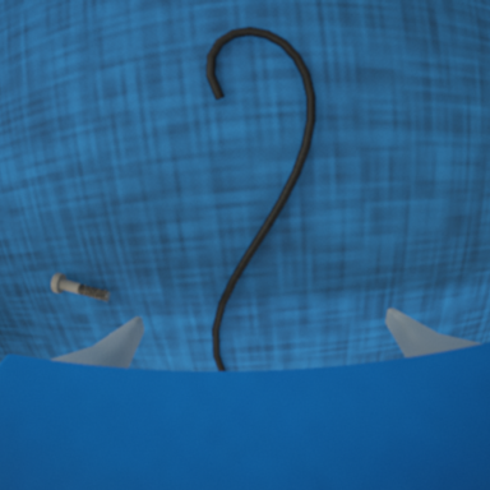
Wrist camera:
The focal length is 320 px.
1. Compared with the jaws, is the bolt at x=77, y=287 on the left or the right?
left
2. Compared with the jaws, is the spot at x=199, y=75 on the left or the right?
left
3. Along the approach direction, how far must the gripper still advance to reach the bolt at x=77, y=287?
18 millimeters
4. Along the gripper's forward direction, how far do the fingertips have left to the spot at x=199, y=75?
23 millimeters
